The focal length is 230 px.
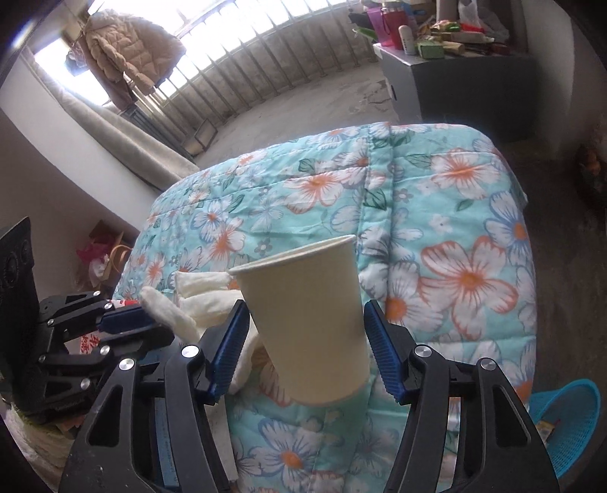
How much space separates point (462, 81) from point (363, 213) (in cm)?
68.6

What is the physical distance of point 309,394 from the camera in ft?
0.35

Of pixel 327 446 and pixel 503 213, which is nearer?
pixel 327 446

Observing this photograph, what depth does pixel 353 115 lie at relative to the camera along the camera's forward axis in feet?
3.63

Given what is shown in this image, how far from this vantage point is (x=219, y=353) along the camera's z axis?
0.254ft

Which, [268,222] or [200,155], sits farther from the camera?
[200,155]

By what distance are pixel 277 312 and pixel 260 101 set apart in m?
2.22

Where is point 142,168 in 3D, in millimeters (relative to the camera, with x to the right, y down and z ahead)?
(-988, -482, 1058)

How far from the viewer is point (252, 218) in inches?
9.69

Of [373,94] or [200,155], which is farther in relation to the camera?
[200,155]

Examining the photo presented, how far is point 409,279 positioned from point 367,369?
0.07 m

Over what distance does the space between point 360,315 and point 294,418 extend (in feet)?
0.32

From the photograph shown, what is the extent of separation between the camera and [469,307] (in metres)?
0.13

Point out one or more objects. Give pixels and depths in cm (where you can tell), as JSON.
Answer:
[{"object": "floral quilt", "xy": [436, 212], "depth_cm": 16.9}, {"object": "cream paper cup", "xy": [309, 322], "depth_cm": 9.7}, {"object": "tissue", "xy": [197, 300], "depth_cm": 17.5}, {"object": "blue plastic basket", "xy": [565, 421]}]

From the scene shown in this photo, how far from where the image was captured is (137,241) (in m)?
0.39

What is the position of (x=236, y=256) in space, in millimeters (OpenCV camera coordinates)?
(-74, 7, 228)

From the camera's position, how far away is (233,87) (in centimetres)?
162.2

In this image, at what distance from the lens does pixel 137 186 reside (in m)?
1.06
